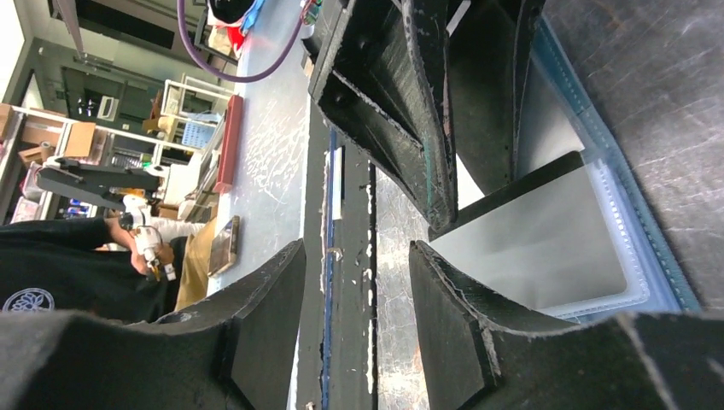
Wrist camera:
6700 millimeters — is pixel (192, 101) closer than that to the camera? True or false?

true

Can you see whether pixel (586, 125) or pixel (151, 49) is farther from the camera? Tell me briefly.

Of the pair pixel (586, 125) and pixel (151, 49), the one farther out is pixel (151, 49).

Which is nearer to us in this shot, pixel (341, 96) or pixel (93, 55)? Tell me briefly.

In the depth comparison of pixel (341, 96) and pixel (93, 55), the closer one is pixel (341, 96).

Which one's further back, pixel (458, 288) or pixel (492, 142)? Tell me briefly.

When pixel (458, 288) and pixel (492, 142) are compared by camera distance, the farther is pixel (492, 142).

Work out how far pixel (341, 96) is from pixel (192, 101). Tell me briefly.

Measured in 3D, the distance from pixel (341, 96) to pixel (192, 101) is 5180 millimeters.

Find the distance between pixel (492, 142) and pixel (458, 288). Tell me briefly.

Measured in 3D, the distance from pixel (492, 142) to pixel (458, 288) is 98 millimeters.

